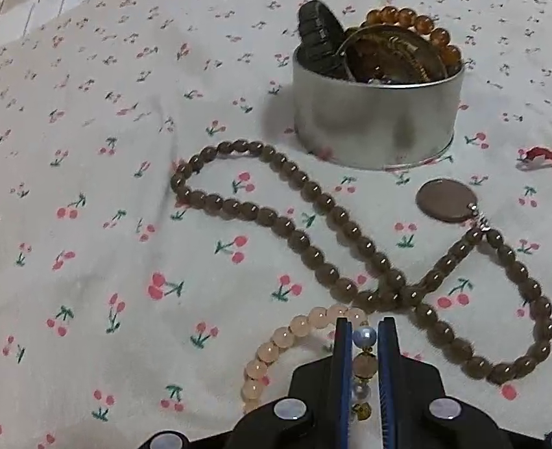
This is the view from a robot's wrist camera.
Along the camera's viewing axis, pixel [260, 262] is 15.3 cm out.
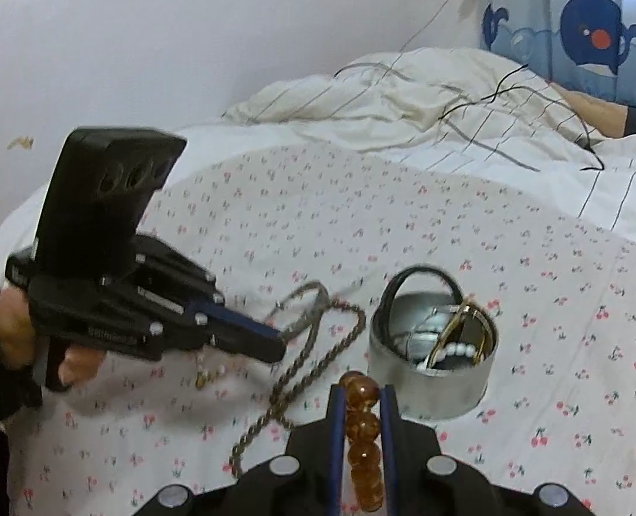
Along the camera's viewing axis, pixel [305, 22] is 77.5 cm out.
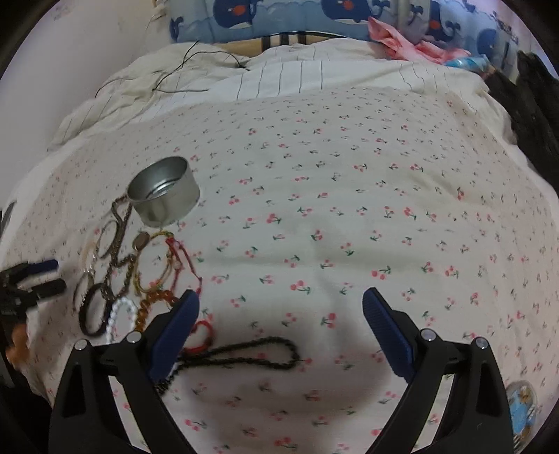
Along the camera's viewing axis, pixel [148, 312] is 16.7 cm out.
